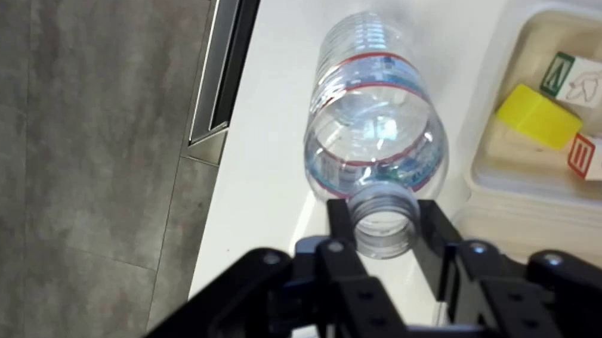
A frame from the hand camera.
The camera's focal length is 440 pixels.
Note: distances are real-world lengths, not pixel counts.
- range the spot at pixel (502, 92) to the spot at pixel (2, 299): 191.2 centimeters.
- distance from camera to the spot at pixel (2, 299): 164.1 centimeters.
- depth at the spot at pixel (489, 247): 12.7 centimeters.
